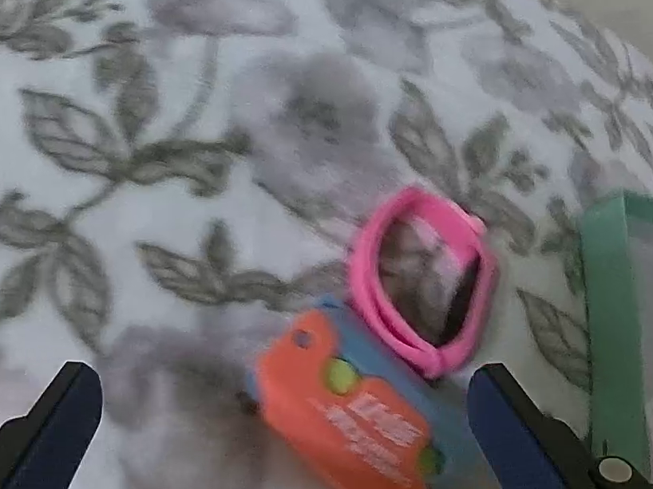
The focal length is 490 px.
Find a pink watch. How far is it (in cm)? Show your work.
Pixel: (463, 231)
Endpoints: (361, 230), (484, 322)
Size in the image = √((484 − 361)² + (322 − 230)²) = 154 px
Actual size ≈ 5.1 cm
Depth = focal length × actual size ÷ size in the image = 490 × 5.1 ÷ 154 = 16.2 cm
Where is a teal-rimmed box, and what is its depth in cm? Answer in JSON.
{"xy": [618, 228], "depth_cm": 16.6}
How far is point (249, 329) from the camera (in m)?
0.154
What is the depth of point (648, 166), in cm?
22.9
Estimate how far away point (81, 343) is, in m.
0.142
